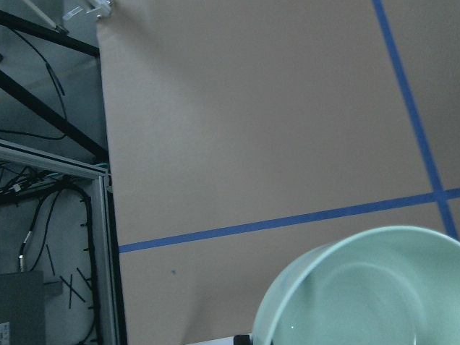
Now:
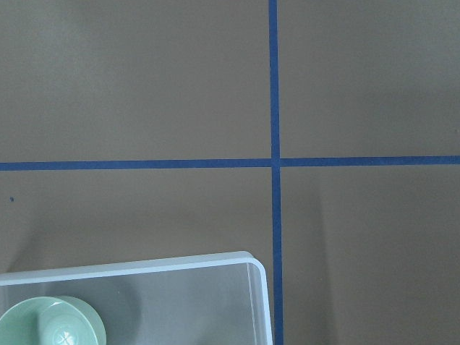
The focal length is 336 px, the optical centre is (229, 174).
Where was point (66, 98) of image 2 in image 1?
[208, 170]
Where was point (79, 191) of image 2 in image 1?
[234, 256]
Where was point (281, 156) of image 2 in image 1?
[445, 188]
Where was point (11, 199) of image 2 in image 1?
[173, 272]
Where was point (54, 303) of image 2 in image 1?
out of view
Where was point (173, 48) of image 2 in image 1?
[299, 102]
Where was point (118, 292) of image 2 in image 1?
out of view
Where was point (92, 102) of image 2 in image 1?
[232, 168]
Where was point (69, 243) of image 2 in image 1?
[233, 310]
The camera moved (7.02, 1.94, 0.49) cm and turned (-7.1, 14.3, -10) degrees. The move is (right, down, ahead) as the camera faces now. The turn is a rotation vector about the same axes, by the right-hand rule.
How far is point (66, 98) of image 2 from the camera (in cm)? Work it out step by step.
Match in image 1: (208, 170)
Lens distortion: small
Without the rotation = (208, 170) rotated by (7.1, -14.3, 10) degrees = (125, 115)
Parallax in x = 125 - 66 = 59 px
Pixels from centre = 125 - 229 = -104 px
Depth = (focal length * move right - pixels from centre * move ahead) / parallax = (336 * 7.02 - (-104) * 0.49) / 59 = (2358.72 - (-50.96)) / 59 = 2409.68 / 59 = 40.8 cm
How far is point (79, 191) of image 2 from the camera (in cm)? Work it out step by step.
Match in image 1: (234, 256)
Lens distortion: small
Without the rotation = (234, 256) rotated by (7.1, -14.3, 10) degrees = (139, 207)
Parallax in x = 139 - 79 = 60 px
Pixels from centre = 139 - 229 = -90 px
Depth = (focal length * move right - pixels from centre * move ahead) / parallax = (336 * 7.02 - (-90) * 0.49) / 60 = (2358.72 - (-44.1)) / 60 = 2402.82 / 60 = 40.0 cm
